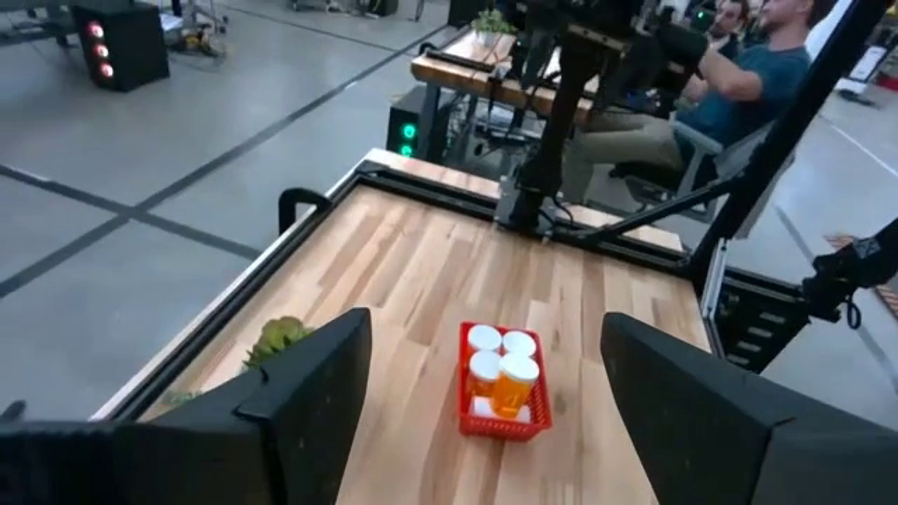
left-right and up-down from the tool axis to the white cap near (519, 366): Right by 2.6 inches / down by 9.5 inches.
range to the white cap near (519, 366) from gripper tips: 17.0 inches.
